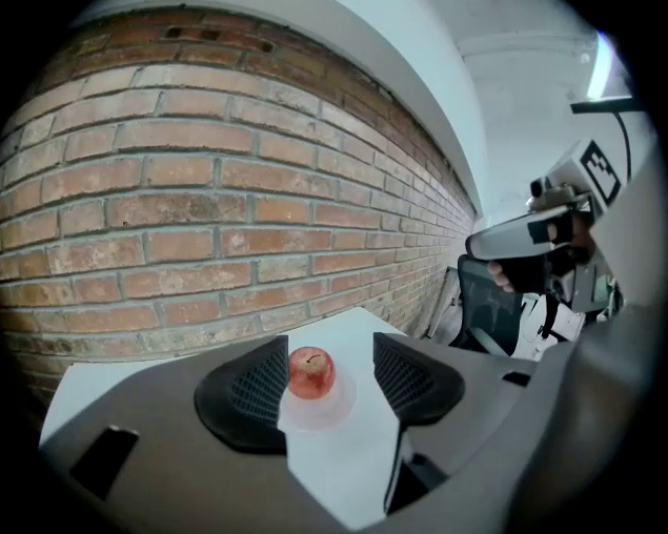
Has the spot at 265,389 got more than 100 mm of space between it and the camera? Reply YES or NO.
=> NO.
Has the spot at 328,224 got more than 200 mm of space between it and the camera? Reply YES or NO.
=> YES.
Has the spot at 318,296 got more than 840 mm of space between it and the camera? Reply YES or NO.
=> NO.
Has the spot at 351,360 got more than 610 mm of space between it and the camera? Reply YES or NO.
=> NO.
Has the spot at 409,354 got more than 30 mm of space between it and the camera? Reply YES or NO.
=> YES.
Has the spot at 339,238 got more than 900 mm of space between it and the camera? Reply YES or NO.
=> NO.
